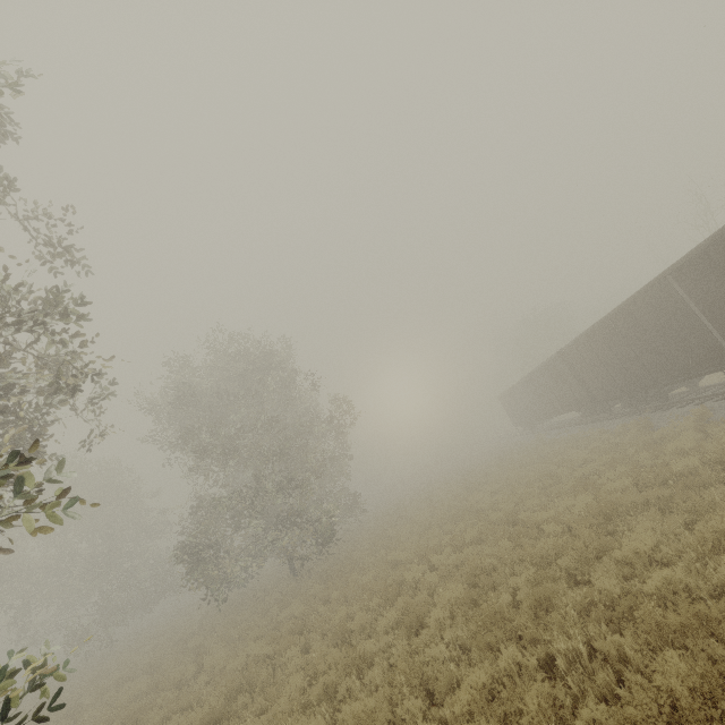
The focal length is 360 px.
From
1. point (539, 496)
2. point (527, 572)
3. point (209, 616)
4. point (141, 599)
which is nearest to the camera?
point (527, 572)

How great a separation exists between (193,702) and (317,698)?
501 centimetres

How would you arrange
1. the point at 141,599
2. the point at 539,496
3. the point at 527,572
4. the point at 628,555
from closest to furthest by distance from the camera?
the point at 628,555 → the point at 527,572 → the point at 539,496 → the point at 141,599

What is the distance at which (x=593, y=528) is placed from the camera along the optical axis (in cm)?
827

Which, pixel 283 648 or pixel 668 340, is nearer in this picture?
pixel 283 648

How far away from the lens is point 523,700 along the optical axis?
4.45 metres

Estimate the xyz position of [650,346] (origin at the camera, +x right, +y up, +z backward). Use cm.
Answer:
(1157, 66, -1455)

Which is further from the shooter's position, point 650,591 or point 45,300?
point 45,300

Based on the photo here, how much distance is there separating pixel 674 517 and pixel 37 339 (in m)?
12.7

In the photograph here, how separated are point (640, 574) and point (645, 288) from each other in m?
11.0

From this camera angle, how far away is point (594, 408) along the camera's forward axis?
2228cm

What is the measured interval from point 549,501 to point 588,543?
6.35 meters

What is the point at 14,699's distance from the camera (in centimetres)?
384

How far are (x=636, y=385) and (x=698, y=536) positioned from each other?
12988 millimetres

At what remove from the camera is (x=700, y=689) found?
362cm

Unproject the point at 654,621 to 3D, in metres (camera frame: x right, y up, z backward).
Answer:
(3.78, -3.35, -4.69)

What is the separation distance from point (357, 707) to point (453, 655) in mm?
1956

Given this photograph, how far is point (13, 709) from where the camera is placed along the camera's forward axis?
2297 centimetres

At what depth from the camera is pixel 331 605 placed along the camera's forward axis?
39.6 ft

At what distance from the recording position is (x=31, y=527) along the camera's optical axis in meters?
3.42

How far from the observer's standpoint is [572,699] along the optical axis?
4727 millimetres

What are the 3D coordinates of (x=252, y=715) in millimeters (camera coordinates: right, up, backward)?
(-2397, -7658, -7867)

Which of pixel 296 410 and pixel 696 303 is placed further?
pixel 296 410
